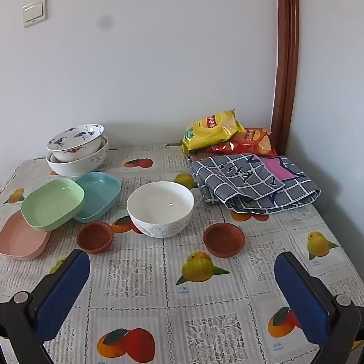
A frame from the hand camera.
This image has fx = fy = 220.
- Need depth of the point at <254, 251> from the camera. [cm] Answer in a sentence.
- From where the picture was taken, the point at <254, 251> is about 36.3 centimetres away.
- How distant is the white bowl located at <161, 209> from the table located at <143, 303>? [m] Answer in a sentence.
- The white bowl located at <161, 209> lies at a distance from the table located at <143, 303> of about 0.190 metres.
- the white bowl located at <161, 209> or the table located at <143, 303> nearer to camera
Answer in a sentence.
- In the comparison between the white bowl located at <161, 209> and the table located at <143, 303>, the closer to the camera is the table.
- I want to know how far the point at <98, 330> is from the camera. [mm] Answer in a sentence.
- The distance between the lens and the point at <98, 330> is 247 millimetres.
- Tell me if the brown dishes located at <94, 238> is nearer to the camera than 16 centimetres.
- no
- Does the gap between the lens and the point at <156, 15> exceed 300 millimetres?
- yes
